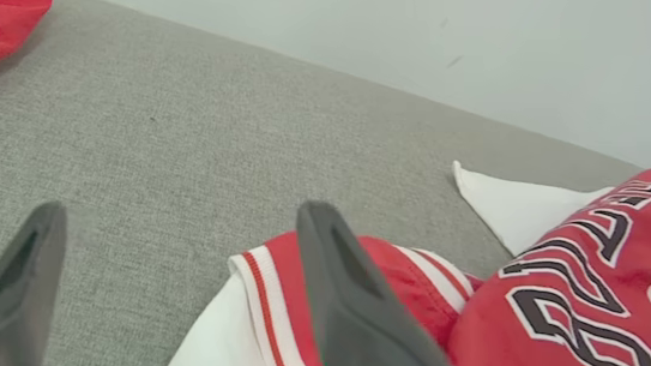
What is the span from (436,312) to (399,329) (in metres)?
0.157

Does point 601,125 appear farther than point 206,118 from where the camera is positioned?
Yes

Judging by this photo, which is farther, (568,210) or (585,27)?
(585,27)

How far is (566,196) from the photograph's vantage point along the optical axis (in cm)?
39.1

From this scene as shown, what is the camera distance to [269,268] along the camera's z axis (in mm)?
199

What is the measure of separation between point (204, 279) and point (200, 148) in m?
0.086

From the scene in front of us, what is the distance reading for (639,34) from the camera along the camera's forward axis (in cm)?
68.6

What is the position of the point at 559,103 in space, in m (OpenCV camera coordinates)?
(0.245, -0.085, 0.712)

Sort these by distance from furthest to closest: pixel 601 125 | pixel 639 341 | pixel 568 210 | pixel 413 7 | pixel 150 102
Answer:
1. pixel 601 125
2. pixel 413 7
3. pixel 568 210
4. pixel 150 102
5. pixel 639 341

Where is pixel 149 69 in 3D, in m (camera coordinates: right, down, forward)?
(-0.104, -0.069, 0.336)

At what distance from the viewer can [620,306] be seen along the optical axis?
0.252 metres

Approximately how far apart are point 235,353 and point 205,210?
0.084 m

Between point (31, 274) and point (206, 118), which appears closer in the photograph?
point (31, 274)

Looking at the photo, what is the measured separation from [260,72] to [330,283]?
0.328m

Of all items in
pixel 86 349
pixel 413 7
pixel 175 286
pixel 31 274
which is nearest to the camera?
pixel 31 274

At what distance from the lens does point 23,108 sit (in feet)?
0.829

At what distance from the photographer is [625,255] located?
278mm

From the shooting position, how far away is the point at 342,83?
17.67 inches

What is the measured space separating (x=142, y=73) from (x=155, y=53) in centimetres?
3.9

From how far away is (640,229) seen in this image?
0.296 metres

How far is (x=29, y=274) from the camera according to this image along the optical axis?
0.080 metres

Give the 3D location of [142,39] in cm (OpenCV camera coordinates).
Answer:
(-12.1, -9.7, 37.7)

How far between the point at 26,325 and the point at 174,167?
0.191 m
